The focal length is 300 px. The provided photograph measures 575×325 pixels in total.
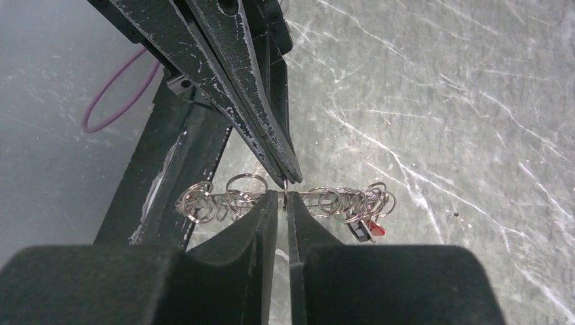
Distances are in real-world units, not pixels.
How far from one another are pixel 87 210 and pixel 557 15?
0.70 m

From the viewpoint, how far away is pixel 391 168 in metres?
0.37

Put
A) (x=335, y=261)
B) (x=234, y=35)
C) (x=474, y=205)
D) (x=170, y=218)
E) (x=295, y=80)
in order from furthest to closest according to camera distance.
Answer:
(x=295, y=80)
(x=170, y=218)
(x=474, y=205)
(x=234, y=35)
(x=335, y=261)

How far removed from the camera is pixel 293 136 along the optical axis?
0.40m

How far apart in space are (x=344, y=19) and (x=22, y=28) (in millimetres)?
532

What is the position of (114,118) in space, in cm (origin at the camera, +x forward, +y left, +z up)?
(42.5, 25.9, 6.2)

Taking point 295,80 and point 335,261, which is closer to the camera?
point 335,261

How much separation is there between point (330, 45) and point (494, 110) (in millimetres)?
237

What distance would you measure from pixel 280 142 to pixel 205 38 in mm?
53

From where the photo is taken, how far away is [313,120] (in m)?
0.40

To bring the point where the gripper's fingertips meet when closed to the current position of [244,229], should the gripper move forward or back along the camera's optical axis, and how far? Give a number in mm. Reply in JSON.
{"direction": "back", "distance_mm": 56}

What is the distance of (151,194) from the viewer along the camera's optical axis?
390 mm

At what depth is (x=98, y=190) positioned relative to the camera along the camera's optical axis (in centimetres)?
39.9

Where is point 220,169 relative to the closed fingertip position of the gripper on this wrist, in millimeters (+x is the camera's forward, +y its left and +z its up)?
(245, 92, 7)

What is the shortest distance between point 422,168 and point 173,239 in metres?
0.33

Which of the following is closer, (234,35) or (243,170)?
(234,35)

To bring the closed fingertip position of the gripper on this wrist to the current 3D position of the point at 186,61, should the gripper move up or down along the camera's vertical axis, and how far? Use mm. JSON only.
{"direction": "up", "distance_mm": 59}

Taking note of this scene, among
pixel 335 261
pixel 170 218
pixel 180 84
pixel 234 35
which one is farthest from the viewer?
pixel 170 218

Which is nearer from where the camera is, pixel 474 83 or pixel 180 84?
pixel 180 84

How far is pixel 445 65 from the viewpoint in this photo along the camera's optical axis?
1.319 ft

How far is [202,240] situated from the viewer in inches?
14.68

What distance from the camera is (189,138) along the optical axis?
40.6cm

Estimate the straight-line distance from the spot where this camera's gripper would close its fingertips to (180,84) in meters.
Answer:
0.09

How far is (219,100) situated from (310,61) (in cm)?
32.5

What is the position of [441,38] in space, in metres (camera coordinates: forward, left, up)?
(0.413, -0.210, 0.173)

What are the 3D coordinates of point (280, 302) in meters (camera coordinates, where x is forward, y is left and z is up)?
(0.055, 0.002, -0.027)

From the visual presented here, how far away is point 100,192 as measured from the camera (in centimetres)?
39.7
